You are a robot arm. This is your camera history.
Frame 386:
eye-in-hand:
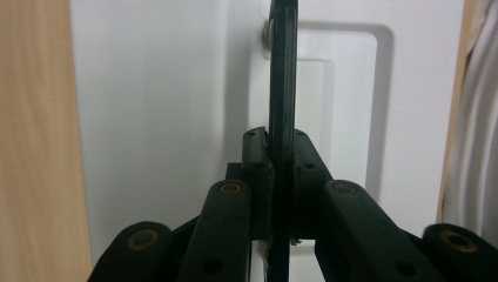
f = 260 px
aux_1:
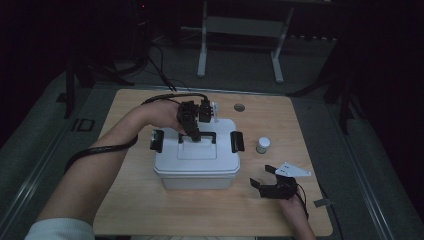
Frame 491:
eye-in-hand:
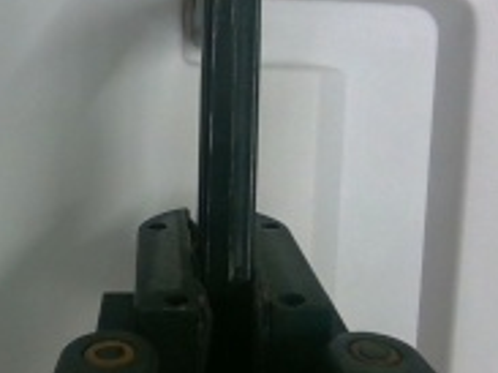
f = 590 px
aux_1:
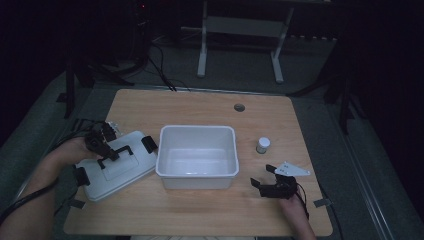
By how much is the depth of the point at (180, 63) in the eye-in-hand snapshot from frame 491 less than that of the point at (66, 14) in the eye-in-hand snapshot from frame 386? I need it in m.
0.124 m
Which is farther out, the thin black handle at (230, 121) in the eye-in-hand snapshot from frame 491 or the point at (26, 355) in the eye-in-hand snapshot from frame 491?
The point at (26, 355) in the eye-in-hand snapshot from frame 491
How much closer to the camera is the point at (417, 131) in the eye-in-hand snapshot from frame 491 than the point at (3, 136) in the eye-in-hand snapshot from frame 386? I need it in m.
0.131 m
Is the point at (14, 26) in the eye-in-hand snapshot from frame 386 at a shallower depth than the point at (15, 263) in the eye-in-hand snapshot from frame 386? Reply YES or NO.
YES
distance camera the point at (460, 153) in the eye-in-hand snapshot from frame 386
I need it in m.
0.311 m
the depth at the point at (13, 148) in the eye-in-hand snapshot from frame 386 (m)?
0.293 m
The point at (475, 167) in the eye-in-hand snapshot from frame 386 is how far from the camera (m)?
0.305 m
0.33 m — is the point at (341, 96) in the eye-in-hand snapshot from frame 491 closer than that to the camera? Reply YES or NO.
YES
